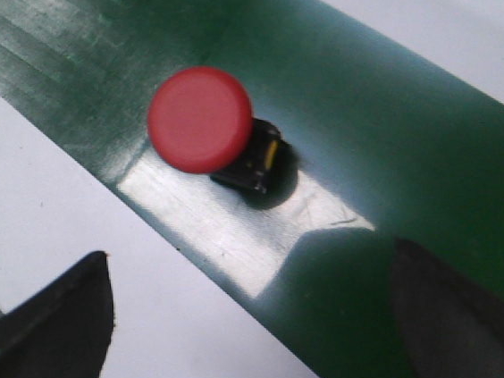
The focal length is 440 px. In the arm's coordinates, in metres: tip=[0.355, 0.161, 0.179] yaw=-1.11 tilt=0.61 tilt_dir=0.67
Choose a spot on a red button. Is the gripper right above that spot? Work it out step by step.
Red button: at (200, 120)
Where the gripper would land: (286, 273)
Offset right in the image ≈ -0.012 m
Offset up in the image ≈ 0.041 m
Image right, in the arm's axes = (cos(yaw), sin(yaw)) = (cos(-1.11), sin(-1.11)) = (0.445, -0.896)
Image up, in the arm's axes = (-sin(yaw), cos(yaw)) = (0.896, 0.445)
Move = offset right * image right + offset up * image up = -0.012 * (0.445, -0.896) + 0.041 * (0.896, 0.445) = (0.031, 0.029) m
Target = tip + move = (0.355, 0.161) + (0.031, 0.029) = (0.386, 0.190) m
Distance to move = sqrt(0.031^2 + 0.029^2) = 0.042 m
Lined up (within 0.02 m)? 0.042 >= 0.02, so no
